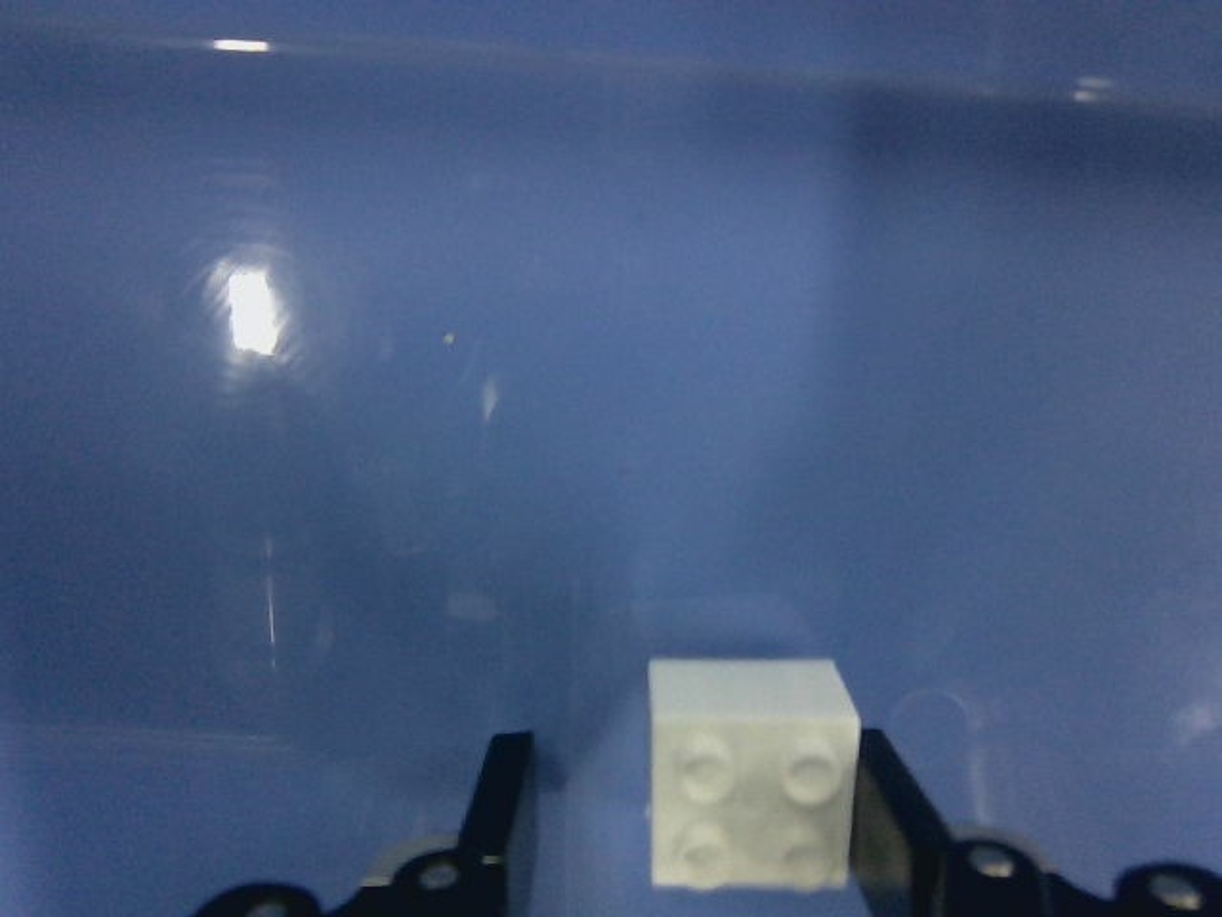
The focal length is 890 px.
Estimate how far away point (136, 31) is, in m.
0.12
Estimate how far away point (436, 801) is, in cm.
16.1
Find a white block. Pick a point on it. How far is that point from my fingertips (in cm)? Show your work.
Where the fingertips would meet: at (684, 779), depth ~ 16.0 cm
White block: at (757, 736), depth ~ 13.5 cm
Ahead = object depth - fingertip depth = 13.5 - 16.0 = -2.5 cm
Right of the fingertips ~ 0.9 cm
Down from the fingertips ~ -1.6 cm
Distance = sqrt(ahead**2 + right**2 + down**2) = sqrt((-2.5)**2 + 0.9**2 + (-1.6)**2) = 3.1 cm
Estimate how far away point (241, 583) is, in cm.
14.8
